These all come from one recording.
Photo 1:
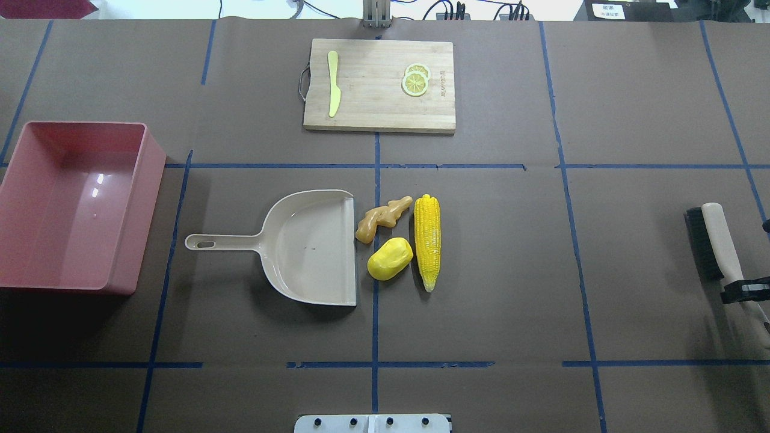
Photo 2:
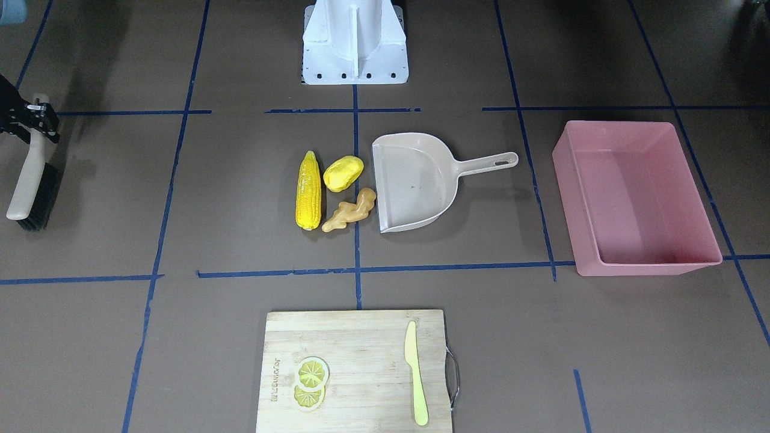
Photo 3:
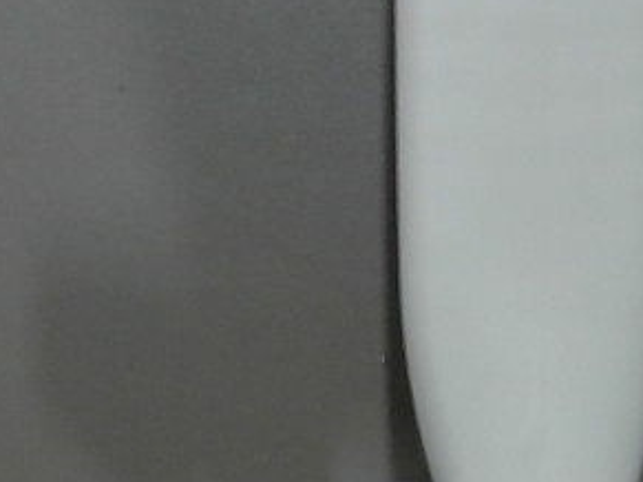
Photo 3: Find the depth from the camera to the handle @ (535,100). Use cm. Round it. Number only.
15
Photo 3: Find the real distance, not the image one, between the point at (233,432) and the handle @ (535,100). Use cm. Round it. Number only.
9
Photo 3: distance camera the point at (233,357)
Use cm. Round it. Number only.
20
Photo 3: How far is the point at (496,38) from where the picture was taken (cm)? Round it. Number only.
15
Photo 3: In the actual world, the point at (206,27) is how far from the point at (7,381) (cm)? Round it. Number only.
8
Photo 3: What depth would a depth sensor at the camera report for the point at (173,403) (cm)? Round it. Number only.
20
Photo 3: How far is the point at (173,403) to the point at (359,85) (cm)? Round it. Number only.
7
